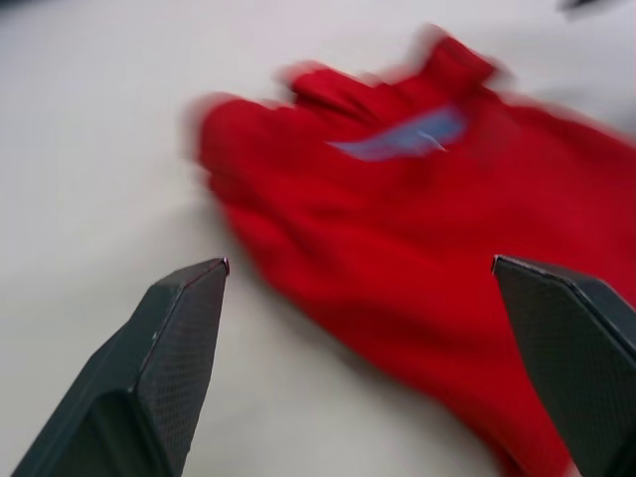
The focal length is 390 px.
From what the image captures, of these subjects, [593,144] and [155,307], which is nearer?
[155,307]

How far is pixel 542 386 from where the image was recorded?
79 millimetres

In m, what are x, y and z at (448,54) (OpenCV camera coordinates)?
(0.085, -0.120, 0.254)

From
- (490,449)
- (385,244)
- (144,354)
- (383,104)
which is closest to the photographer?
(144,354)

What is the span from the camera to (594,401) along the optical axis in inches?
2.53

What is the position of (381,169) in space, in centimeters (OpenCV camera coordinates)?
(3.2, -3.5, 19.9)

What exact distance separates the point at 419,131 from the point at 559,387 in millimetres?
172

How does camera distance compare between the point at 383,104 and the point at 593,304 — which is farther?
the point at 383,104

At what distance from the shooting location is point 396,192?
0.192 m

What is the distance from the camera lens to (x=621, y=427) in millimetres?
60

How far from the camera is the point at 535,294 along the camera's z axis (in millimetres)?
82

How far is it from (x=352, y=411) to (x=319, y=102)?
174mm

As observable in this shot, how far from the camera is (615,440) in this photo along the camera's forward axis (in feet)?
0.199

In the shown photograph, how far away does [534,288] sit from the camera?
8.2cm

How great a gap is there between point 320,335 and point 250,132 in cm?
10.5

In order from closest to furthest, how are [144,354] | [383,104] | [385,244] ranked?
[144,354] → [385,244] → [383,104]

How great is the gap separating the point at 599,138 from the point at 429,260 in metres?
0.138

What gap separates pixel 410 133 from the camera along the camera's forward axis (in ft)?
0.717

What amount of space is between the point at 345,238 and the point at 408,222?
0.106ft

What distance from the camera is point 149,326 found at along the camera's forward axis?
0.065 metres

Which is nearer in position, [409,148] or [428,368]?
[428,368]

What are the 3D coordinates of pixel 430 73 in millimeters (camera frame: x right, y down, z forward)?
(74, -109, 258)

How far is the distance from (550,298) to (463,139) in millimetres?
159
